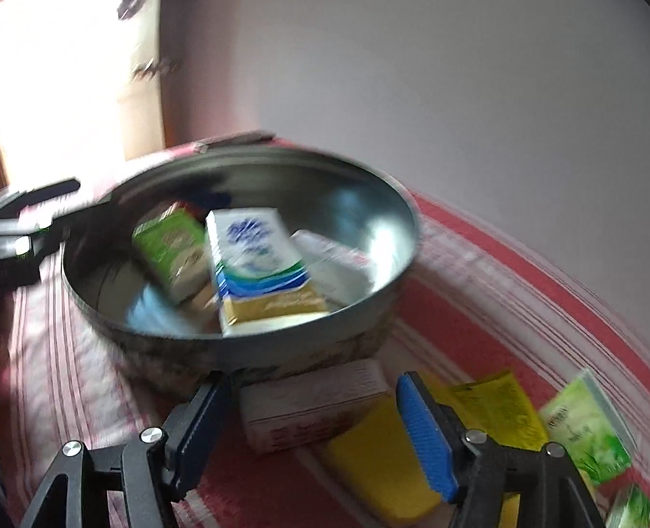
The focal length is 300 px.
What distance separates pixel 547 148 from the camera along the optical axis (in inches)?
10.78

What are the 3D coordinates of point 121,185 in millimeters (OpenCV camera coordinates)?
(-178, -75, 214)

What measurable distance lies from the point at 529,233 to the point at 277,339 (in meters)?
0.384

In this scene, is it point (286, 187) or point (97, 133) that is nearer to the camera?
point (286, 187)

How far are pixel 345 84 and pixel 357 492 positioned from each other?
53.3 cm

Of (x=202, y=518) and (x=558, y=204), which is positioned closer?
(x=202, y=518)

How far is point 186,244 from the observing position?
0.193 metres

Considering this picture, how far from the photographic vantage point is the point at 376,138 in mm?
455

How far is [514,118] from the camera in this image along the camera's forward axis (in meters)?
0.289

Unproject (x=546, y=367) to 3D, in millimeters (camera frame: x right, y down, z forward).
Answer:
(180, 76, 181)

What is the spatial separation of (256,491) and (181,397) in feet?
0.192

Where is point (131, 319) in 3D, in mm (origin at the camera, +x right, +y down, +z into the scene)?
(-132, 34, 170)

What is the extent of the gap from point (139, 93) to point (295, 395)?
113.1cm

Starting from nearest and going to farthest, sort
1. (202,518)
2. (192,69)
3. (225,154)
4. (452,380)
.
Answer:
(202,518)
(452,380)
(225,154)
(192,69)

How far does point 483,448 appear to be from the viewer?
6.1 centimetres

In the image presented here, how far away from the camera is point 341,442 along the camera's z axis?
0.365 feet

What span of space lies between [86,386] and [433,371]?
0.724 ft

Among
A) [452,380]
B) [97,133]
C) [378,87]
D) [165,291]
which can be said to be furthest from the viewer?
[97,133]

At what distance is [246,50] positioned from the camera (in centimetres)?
55.8

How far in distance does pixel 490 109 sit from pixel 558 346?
0.966 feet

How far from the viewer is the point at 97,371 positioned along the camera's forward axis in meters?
0.136

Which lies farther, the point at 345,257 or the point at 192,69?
the point at 192,69

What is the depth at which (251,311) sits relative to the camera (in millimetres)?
138
